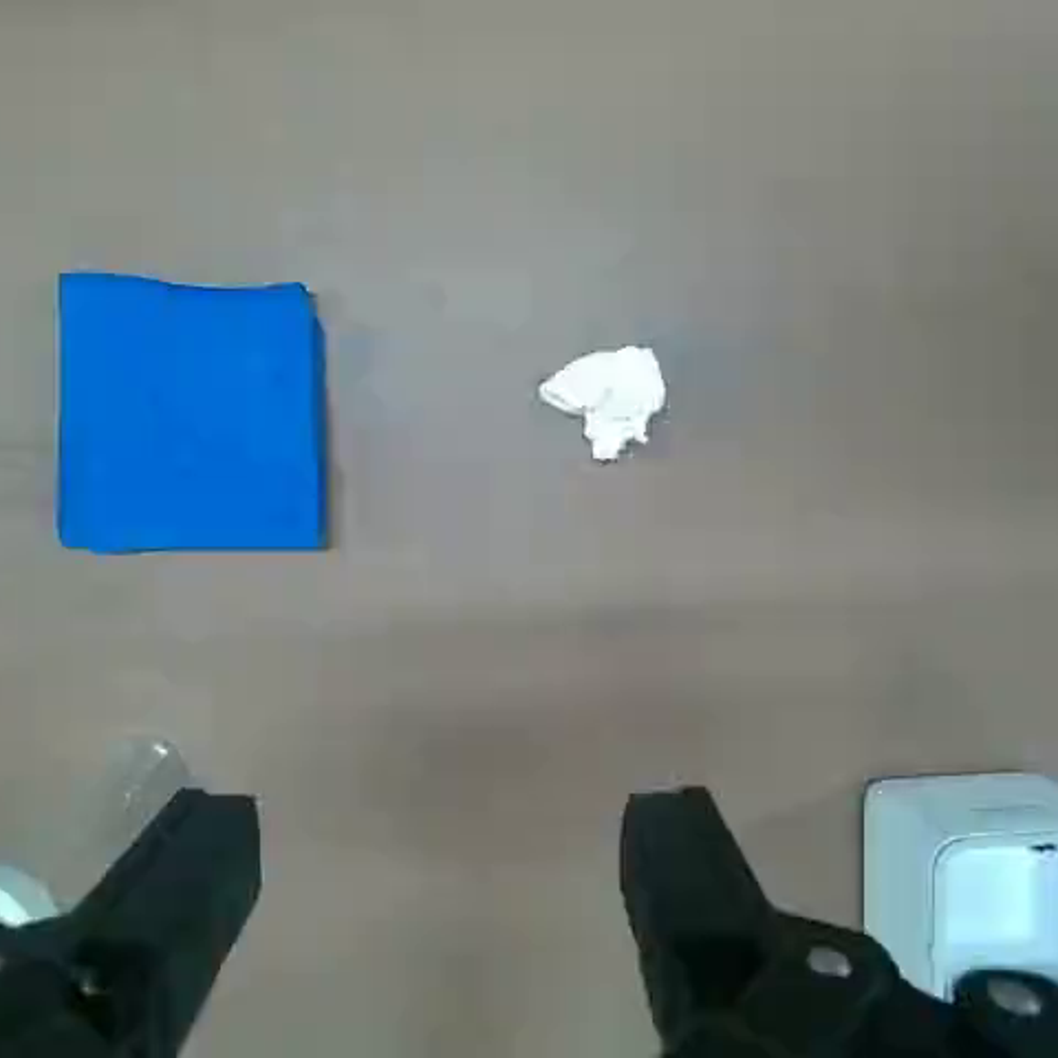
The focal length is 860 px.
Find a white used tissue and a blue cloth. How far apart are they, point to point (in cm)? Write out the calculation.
White used tissue: at (613, 386), depth ≈ 61.2 cm
Blue cloth: at (192, 402), depth ≈ 58.6 cm
Gap in the image plane ≈ 29.4 cm
Depth gap = 61.2 − 58.6 = 2.6 cm
Distance = √(gap in the image plane² + depth gap²) = √(29.4² + 2.6²) = 29.5 cm
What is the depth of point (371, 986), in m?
0.66
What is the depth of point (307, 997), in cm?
65.5
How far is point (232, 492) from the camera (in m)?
0.59
